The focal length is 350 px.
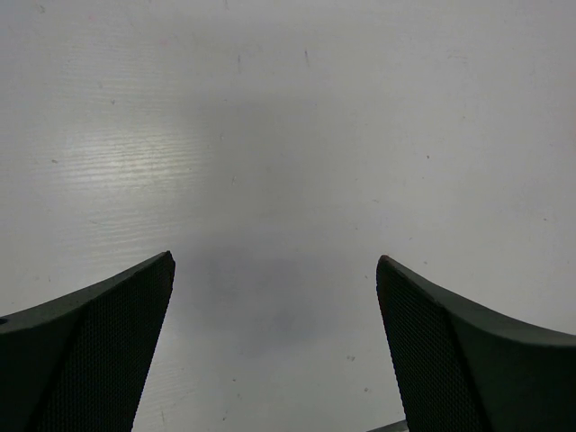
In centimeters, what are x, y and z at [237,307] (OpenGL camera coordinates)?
(-4.5, -8.1, -32.1)

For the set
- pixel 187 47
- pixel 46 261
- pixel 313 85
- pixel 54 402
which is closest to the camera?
pixel 54 402

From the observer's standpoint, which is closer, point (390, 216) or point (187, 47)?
point (187, 47)

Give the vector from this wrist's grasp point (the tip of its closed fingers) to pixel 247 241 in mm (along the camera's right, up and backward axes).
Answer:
(-29, -4, -171)

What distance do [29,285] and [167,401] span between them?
0.150 metres

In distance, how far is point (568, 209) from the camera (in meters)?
0.431

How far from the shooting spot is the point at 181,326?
12.11 inches

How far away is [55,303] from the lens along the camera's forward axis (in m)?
0.092

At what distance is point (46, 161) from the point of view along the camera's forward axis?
273 mm

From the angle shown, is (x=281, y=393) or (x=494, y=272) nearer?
(x=281, y=393)

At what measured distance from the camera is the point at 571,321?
44.2cm

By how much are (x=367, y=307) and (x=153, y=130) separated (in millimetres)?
262

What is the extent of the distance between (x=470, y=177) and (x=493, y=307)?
154mm

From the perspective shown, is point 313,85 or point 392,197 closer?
point 313,85

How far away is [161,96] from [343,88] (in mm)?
168

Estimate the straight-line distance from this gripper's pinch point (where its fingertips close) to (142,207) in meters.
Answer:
0.187

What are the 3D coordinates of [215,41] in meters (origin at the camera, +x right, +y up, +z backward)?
(-0.062, 0.153, -0.304)

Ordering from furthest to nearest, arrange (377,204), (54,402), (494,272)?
1. (494,272)
2. (377,204)
3. (54,402)

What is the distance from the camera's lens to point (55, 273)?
27.9cm

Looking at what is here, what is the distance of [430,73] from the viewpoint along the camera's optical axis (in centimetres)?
36.6

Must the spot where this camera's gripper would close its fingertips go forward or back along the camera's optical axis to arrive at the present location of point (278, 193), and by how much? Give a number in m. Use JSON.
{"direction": "forward", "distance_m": 0.177}

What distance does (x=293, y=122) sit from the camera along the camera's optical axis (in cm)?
32.7

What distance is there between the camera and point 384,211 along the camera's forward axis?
35.8 centimetres

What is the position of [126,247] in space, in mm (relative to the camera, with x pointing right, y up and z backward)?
(-133, -24, -292)

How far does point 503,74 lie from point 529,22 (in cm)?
7.1

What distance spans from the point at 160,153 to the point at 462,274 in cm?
33.7

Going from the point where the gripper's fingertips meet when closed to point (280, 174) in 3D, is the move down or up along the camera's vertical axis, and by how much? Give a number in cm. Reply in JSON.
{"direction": "up", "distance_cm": 5.8}
